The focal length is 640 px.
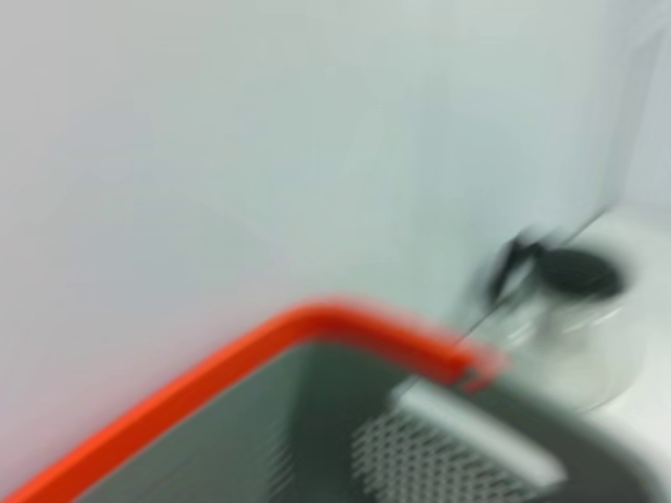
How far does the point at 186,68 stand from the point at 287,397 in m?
0.23

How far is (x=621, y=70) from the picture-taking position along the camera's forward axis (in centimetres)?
73.4

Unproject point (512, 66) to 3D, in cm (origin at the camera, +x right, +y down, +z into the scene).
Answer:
(15.8, -16.3, 55.4)

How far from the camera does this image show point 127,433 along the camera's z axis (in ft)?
1.19

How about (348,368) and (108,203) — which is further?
(348,368)

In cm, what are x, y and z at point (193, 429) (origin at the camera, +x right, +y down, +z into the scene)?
(-8.3, 10.7, 39.5)

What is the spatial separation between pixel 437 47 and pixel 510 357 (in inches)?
12.88

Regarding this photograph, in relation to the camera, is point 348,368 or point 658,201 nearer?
point 348,368

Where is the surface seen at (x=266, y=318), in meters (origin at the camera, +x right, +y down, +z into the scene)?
(-0.043, 0.044, 0.446)

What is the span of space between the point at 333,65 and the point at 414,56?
3.13 inches

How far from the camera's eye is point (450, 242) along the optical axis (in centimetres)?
59.7

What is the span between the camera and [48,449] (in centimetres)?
35.7

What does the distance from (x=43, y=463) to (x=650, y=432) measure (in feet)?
1.62

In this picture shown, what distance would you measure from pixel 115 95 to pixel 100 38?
2.7 centimetres

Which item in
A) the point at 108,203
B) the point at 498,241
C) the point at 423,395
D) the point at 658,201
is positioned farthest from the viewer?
the point at 658,201

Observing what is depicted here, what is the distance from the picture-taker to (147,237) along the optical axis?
1.150 feet

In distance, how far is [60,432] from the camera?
0.36 meters

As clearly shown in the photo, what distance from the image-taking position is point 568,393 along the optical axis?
0.61 meters

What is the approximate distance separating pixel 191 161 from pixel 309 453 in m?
0.24

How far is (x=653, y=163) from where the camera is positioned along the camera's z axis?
2.525ft

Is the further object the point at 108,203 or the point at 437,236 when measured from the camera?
the point at 437,236

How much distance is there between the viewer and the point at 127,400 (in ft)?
1.27

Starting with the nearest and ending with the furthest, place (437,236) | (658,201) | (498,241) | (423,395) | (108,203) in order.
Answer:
1. (108,203)
2. (423,395)
3. (437,236)
4. (498,241)
5. (658,201)
